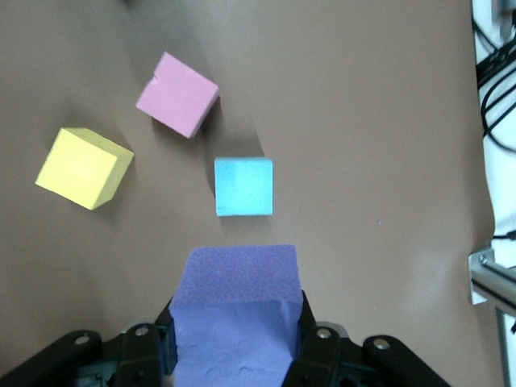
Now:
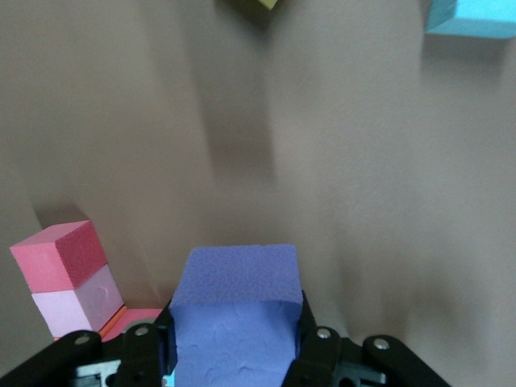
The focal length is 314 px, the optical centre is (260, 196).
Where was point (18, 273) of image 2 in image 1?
out of view
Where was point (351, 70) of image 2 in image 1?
[177, 229]
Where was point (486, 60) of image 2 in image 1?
hidden
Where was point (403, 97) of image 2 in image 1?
[216, 241]
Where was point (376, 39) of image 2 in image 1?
[188, 209]
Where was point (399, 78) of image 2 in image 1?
[210, 230]
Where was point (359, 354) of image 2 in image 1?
on the gripper
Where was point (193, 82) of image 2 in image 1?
[59, 251]
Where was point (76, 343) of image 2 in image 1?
on the gripper
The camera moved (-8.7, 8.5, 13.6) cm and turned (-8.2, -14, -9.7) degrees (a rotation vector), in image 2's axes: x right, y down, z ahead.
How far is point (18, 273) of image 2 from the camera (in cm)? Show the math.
Match in image 1: out of view, so can't triangulate
Depth ≈ 42.7 cm
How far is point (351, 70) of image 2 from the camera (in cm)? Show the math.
Match in image 1: (177, 229)
Lens distortion: small
Without the rotation = (177, 229) rotated by (8.2, 14, 9.7) degrees = (255, 176)
Parallax in y = 176 − 70 = 106 px
Pixels from centre = 176 − 196 = -20 px
Depth = (focal length × move down − pixels from centre × move ahead) ÷ parallax = (314 × 8.5 − (-20) × 13.6) ÷ 106 = (2669 − (-272)) ÷ 106 = 2941 ÷ 106 = 27.7 cm
